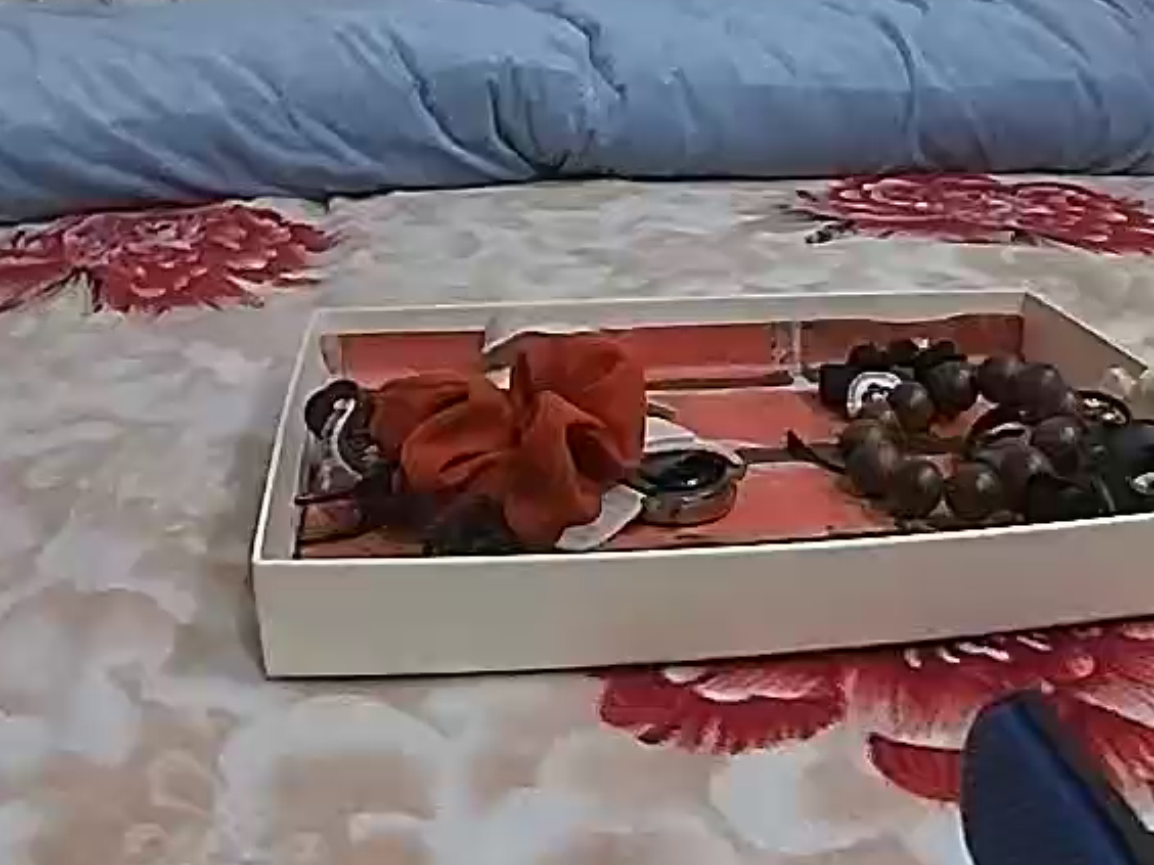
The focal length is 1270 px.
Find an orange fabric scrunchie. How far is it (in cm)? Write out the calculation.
Position in the image: (533, 442)
Edge pixels: (406, 483), (644, 410)
Span in the image = √((644 - 406)² + (483 - 410)²) = 249 px
Physical span ≈ 7.3 cm
Distance from the camera = focal length · physical span / span in the image = 1270 · 7.3 / 249 = 37.2 cm
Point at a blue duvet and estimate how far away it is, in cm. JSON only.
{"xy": [1067, 54], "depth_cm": 93.4}
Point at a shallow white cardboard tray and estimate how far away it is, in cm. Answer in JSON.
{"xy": [623, 608], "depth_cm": 32.1}
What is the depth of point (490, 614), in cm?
32.2
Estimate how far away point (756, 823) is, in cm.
26.7
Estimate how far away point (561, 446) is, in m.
0.362
